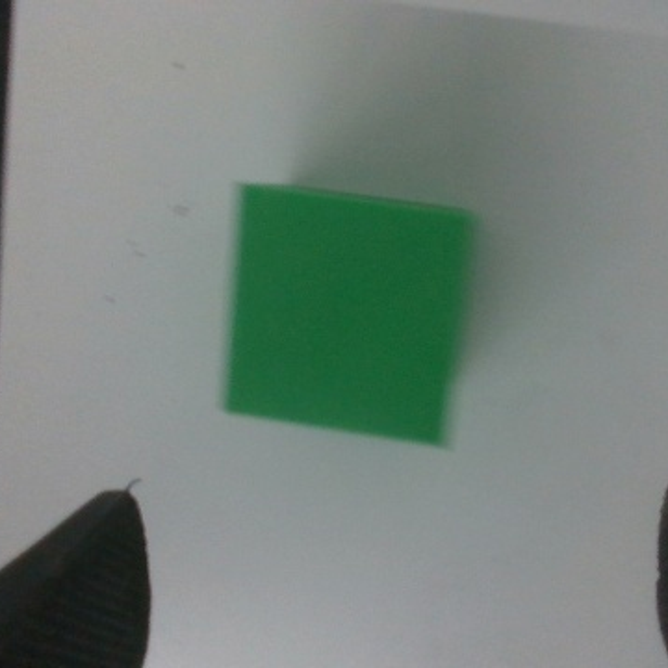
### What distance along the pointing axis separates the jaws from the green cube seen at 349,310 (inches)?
That'd be 2.9 in.

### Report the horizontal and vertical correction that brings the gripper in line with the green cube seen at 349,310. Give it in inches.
That's 0.4 in left and 0.3 in up.

